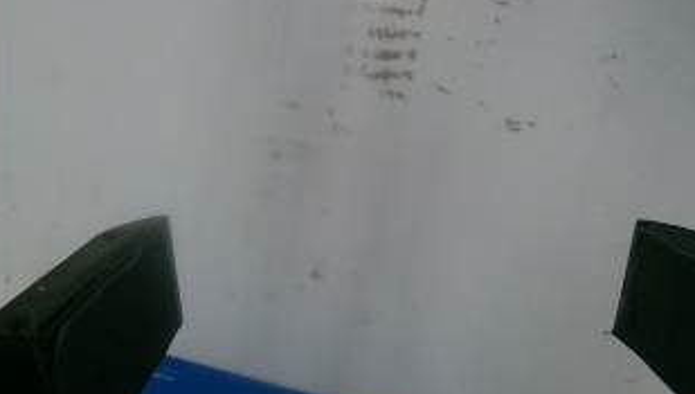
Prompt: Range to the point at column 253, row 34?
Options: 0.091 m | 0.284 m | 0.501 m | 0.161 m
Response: 0.284 m

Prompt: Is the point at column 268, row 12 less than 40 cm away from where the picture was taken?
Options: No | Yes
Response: Yes

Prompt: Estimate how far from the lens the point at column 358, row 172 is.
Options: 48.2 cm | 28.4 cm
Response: 28.4 cm

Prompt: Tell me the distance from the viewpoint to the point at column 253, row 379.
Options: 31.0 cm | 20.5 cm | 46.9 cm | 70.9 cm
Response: 31.0 cm

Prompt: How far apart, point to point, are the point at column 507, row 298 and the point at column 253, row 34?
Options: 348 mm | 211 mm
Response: 211 mm

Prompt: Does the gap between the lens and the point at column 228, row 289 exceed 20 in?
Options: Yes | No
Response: No

